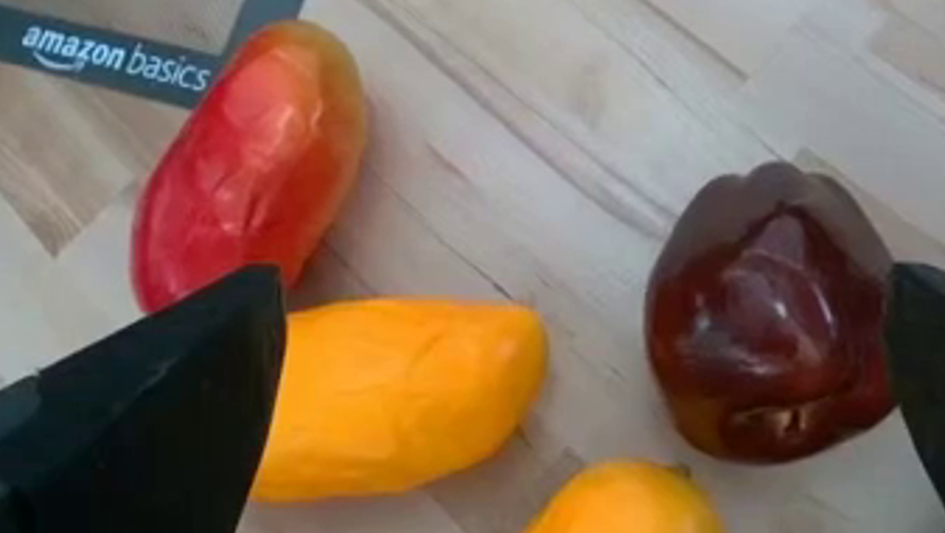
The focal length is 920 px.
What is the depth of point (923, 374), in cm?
9.8
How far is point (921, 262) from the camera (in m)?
0.30
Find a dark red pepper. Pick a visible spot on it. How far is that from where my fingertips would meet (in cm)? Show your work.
Where the fingertips would meet: at (592, 305), depth ≈ 10.9 cm
Dark red pepper: at (764, 315), depth ≈ 23.9 cm
Ahead = object depth - fingertip depth = 23.9 - 10.9 = 13.0 cm
Right of the fingertips ≈ 5.7 cm
Down from the fingertips ≈ 2.5 cm
Straight-line distance = sqrt(ahead^2 + right^2 + down^2) = sqrt(13.0^2 + 5.7^2 + 2.5^2) = 14.4 cm
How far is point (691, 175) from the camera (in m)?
0.33
